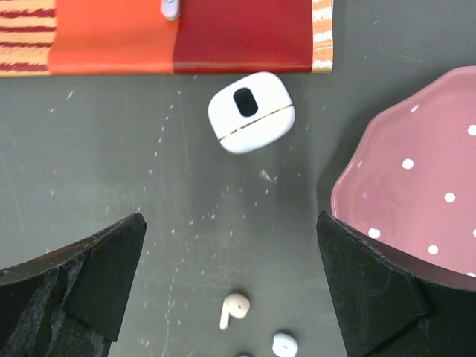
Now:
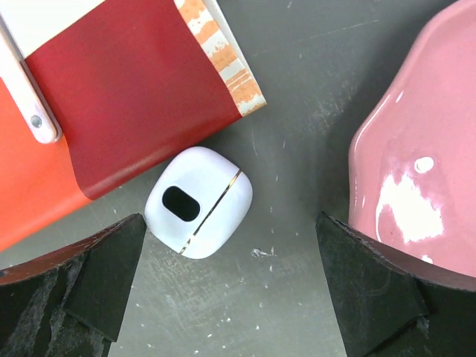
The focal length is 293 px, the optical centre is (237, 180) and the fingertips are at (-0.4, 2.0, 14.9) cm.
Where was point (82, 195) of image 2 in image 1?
[170, 65]
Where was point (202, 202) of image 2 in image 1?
[260, 108]
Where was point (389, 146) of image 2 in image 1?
[393, 139]
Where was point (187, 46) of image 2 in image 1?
[303, 6]
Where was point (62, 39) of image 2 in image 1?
out of view
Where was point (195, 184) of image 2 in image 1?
[261, 93]
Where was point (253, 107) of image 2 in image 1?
[322, 67]
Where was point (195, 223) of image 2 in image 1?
[246, 120]
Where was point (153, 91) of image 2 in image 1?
[261, 22]
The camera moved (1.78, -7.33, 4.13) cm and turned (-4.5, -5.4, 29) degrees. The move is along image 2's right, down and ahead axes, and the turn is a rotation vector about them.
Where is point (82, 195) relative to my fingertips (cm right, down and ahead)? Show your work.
In image 1: (170, 65)
Lens distortion: small
Corrected for the turn = (170, 65) rotated by (4.5, 5.4, -29) degrees = (143, 83)
Shift in y = 83 − 195 = -112 px
Pixels from centre = 83 − 180 = -97 px
Depth = (focal length × move down − pixels from centre × move ahead) ÷ shift = (293 × (-7.33) − (-97) × 4.13) ÷ (-112) = (-2147.69 − (-400.61)) ÷ (-112) = -1747.08 ÷ (-112) = 15.6 cm
Right of the camera = (x − centre x) × depth ÷ focal length = (82 − 237) × 15.6 ÷ 293 = -8.3 cm
Down from the camera = (y − centre y) × depth ÷ focal length = (195 − 180) × 15.6 ÷ 293 = 0.8 cm
From the fingertips = (right, down, depth) − fingertips = (-8.3, 0.8, 15.6) − (-0.4, 2.0, 14.9) = (-7.9, -1.2, 0.7) cm
If I closed now, would that point be between the fingertips? no
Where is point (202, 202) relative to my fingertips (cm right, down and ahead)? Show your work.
In image 1: (260, 108)
Lens distortion: small
Corrected for the turn = (260, 108) rotated by (4.5, 5.4, -29) degrees = (243, 74)
Shift in y = 74 − 202 = -128 px
Pixels from centre = 74 − 180 = -106 px
Depth = (focal length × move down − pixels from centre × move ahead) ÷ shift = (293 × (-7.33) − (-106) × 4.13) ÷ (-128) = (-2147.69 − (-437.78)) ÷ (-128) = -1709.91 ÷ (-128) = 13.4 cm
Right of the camera = (x − centre x) × depth ÷ focal length = (202 − 237) × 13.4 ÷ 293 = -1.6 cm
Down from the camera = (y − centre y) × depth ÷ focal length = (202 − 180) × 13.4 ÷ 293 = 1.0 cm
From the fingertips = (right, down, depth) − fingertips = (-1.6, 1.0, 13.4) − (-0.4, 2.0, 14.9) = (-1.2, -1.0, -1.5) cm
If I closed now, would that point be between the fingertips? maybe
